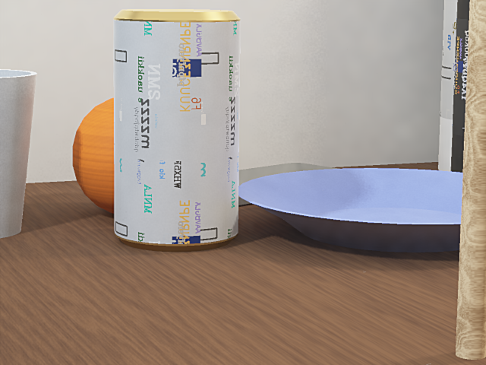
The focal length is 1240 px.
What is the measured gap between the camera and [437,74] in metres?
0.955

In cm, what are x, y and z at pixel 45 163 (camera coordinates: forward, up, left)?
(84.7, 1.3, 13.5)

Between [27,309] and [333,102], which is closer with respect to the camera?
[27,309]

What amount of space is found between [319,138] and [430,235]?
0.311 metres

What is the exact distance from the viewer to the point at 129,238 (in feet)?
2.103

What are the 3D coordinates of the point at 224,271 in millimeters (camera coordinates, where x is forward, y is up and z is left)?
(595, -43, 9)

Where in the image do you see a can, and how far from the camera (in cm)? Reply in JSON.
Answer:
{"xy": [176, 128], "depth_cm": 62.2}

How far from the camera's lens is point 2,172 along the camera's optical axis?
2.153 ft

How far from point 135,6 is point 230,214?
0.258m

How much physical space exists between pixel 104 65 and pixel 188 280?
0.312 m

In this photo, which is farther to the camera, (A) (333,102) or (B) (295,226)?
(A) (333,102)

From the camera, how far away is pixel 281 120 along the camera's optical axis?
2.987ft

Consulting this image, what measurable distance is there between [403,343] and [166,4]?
44.0cm

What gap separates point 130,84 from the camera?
0.627 meters

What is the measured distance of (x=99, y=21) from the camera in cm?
84.7

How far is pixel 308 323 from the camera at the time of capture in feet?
1.664

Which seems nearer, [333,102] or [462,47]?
[462,47]

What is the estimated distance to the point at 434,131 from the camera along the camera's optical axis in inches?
37.89
